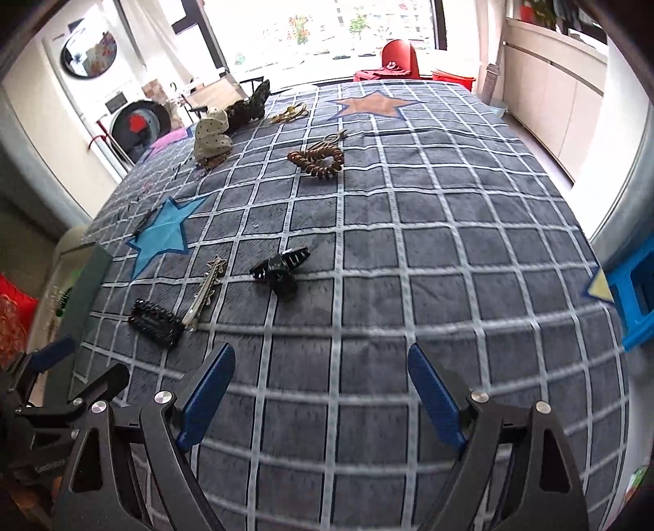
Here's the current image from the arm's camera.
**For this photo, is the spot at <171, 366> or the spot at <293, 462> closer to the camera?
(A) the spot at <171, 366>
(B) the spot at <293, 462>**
(B)

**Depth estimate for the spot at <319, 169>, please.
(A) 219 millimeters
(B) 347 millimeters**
(A)

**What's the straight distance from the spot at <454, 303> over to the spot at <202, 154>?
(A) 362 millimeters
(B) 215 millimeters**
(A)

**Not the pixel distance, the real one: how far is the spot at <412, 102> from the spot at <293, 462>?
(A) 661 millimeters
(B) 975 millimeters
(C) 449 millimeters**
(C)

